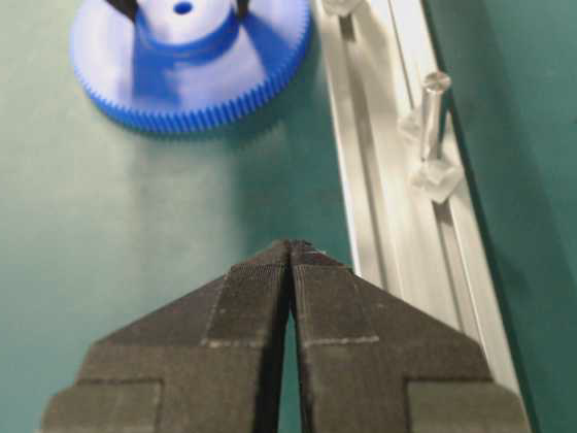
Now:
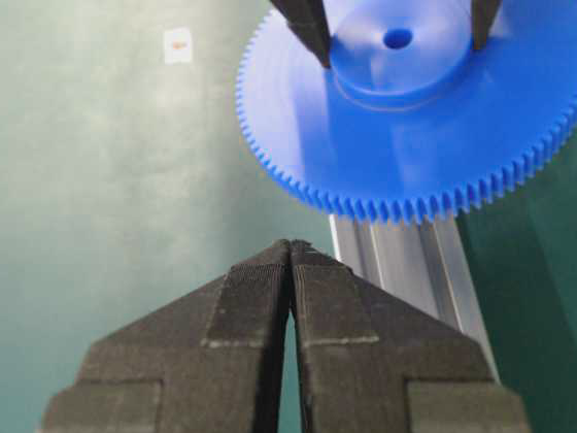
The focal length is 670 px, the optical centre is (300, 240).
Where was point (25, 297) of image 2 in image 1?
[32, 302]
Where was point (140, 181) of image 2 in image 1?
[152, 183]
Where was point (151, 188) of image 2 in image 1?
[163, 190]
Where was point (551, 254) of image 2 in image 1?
out of view
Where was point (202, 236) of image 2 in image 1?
[215, 243]
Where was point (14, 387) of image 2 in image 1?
[21, 396]
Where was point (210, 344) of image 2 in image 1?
on the gripper
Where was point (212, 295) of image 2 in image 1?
on the gripper
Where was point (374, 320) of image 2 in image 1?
on the gripper
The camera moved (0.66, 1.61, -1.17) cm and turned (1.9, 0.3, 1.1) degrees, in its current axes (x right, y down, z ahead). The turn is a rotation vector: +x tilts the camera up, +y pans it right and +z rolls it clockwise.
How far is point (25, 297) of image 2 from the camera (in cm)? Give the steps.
Match in image 1: (32, 302)
Lens distortion: small
Without the rotation = (32, 302) rotated by (-1.9, -0.3, -1.1) degrees = (28, 330)
Shift in y = 330 - 297 = 33 px
Pixels from centre = 330 - 240 = 90 px
Depth = (focal length × move down - pixels from centre × move ahead) / shift = (670 × 1.61 - 90 × (-1.17)) / 33 = (1078.7 - (-105.3)) / 33 = 1184 / 33 = 35.9 cm
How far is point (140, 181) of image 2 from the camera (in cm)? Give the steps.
Match in image 1: (152, 183)
Lens distortion: small
Without the rotation = (152, 183) rotated by (-1.9, -0.3, -1.1) degrees = (148, 208)
Shift in y = 208 - 181 = 27 px
Pixels from centre = 208 - 240 = -32 px
Depth = (focal length × move down - pixels from centre × move ahead) / shift = (670 × 1.61 - (-32) × (-1.17)) / 27 = (1078.7 - 37.44) / 27 = 1041.26 / 27 = 38.6 cm
